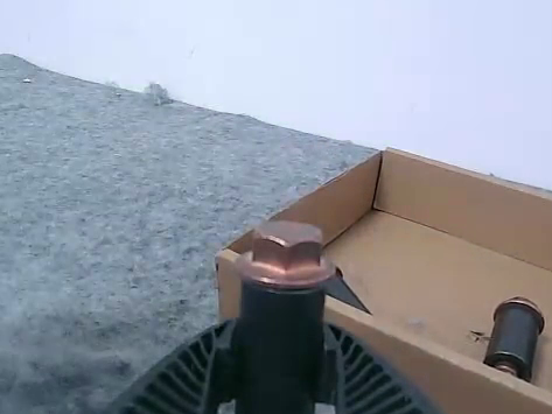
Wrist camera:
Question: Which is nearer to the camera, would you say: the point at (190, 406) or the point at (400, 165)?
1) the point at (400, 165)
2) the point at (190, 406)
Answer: 2

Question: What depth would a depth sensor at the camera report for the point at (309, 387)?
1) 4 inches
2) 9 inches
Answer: 1

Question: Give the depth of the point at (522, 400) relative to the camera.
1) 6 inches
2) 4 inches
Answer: 1

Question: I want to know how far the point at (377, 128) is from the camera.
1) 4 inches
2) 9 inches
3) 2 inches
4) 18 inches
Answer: 4

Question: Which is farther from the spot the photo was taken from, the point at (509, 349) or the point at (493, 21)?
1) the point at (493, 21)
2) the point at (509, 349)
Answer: 1

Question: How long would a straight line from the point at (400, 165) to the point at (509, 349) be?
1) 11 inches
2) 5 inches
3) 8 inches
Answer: 2

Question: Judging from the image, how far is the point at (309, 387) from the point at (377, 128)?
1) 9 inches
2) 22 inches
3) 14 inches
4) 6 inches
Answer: 3

